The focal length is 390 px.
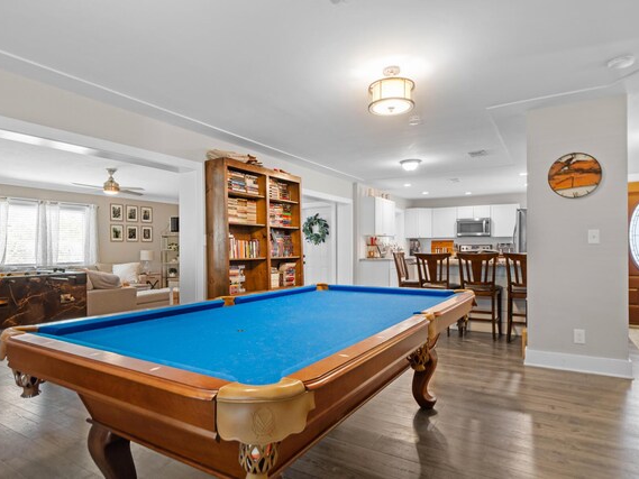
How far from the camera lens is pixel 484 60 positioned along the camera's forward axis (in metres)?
2.66

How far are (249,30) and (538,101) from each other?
257 cm

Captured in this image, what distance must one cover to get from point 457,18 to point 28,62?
277cm

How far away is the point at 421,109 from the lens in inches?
142

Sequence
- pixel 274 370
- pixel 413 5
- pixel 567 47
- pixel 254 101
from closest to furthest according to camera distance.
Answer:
pixel 274 370 → pixel 413 5 → pixel 567 47 → pixel 254 101

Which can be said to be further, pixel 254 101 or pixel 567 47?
pixel 254 101

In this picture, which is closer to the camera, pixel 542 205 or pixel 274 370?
pixel 274 370

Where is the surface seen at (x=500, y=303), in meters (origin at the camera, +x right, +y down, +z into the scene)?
(2.19, 0.78, 4.77)

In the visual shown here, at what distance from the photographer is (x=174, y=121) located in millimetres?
3781

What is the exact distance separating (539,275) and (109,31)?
12.7 ft

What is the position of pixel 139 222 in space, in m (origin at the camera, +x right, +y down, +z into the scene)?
(-4.24, -0.40, 9.02)

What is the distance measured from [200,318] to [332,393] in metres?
1.14

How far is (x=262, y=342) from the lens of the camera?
4.71 feet

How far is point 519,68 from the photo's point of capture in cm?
281

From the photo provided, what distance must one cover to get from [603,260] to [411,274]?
14.9 feet

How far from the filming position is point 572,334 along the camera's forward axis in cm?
348

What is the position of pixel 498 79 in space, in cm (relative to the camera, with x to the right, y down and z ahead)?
(135, -121, 297)

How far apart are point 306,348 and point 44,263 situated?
792 cm

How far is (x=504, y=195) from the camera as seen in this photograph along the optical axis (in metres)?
9.36

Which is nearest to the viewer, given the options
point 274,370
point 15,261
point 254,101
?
point 274,370

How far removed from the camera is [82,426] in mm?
2415

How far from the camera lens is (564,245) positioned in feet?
11.5

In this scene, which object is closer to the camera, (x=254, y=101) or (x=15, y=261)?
(x=254, y=101)
